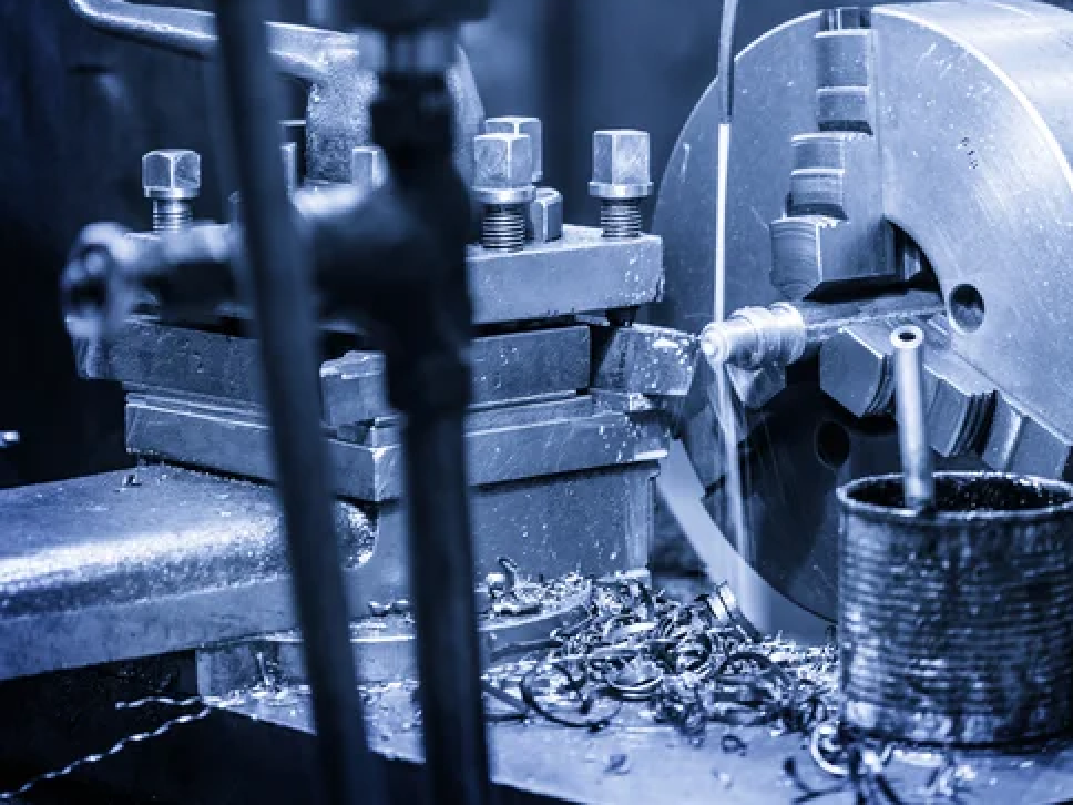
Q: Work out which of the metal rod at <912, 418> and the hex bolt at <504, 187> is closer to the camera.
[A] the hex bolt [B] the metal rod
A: B
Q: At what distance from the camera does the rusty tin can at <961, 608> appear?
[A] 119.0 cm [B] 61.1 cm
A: A
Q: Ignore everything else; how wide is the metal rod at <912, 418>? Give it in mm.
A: 10 mm
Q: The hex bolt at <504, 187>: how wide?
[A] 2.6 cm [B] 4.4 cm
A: A
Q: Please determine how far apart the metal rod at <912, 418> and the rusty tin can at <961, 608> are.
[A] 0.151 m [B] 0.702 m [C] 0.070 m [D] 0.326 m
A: C
